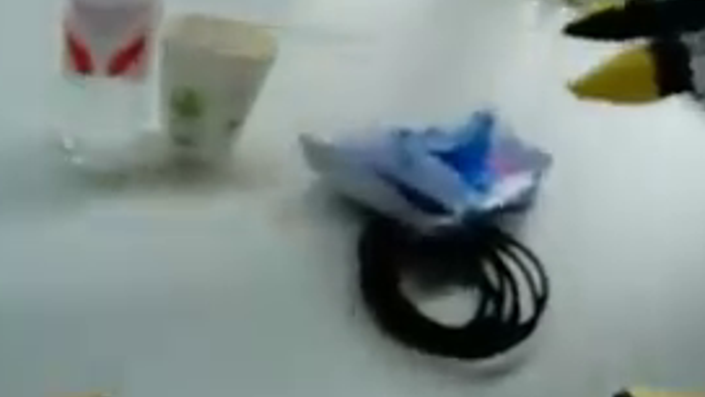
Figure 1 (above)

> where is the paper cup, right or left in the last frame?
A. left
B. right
A
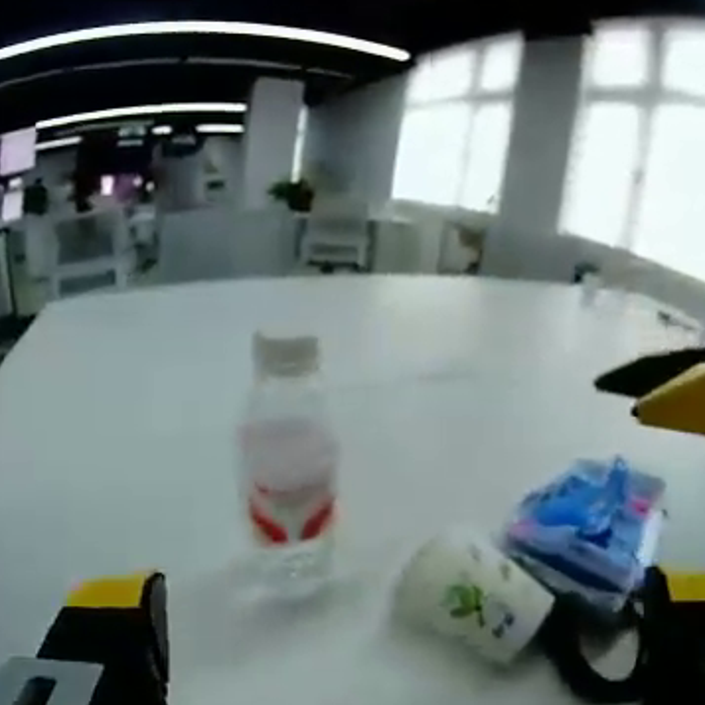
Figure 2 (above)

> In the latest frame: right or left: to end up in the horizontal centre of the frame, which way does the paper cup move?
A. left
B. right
A
